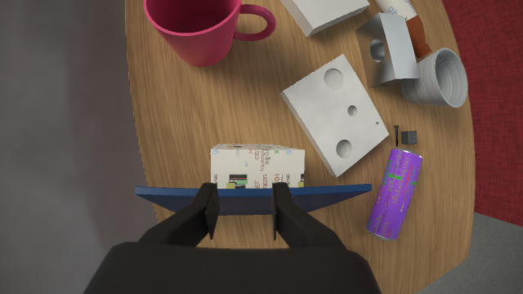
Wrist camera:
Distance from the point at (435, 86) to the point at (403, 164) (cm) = 12
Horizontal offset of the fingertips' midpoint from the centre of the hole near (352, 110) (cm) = 17
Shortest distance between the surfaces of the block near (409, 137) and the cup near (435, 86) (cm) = 4
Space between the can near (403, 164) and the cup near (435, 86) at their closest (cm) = 8
